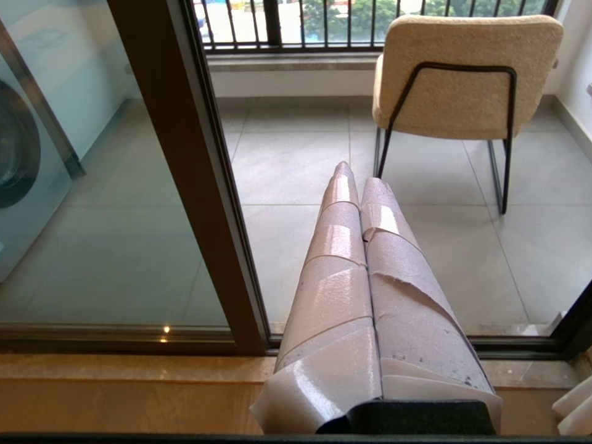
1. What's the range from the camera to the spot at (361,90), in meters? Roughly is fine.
Around 2.32 m.
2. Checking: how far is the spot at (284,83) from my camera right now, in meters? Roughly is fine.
Around 2.33 m.
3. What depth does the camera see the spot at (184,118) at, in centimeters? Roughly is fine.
Around 69 cm.
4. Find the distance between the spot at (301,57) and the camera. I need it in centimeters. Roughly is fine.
Around 224 cm.
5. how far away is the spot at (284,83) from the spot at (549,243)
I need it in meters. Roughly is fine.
Around 1.61 m.
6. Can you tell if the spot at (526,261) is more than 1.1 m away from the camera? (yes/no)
Yes.
